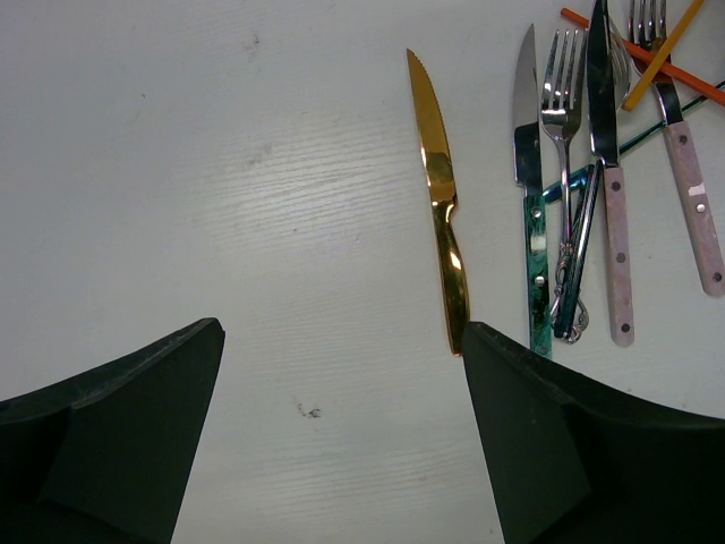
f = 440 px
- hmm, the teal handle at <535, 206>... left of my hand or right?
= right
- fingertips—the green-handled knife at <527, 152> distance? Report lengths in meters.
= 0.217
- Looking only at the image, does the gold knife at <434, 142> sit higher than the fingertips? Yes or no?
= yes
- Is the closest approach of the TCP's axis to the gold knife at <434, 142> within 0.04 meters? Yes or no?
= no
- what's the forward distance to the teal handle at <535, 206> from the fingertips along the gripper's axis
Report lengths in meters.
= 0.144
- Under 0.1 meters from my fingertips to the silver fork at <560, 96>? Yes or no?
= no
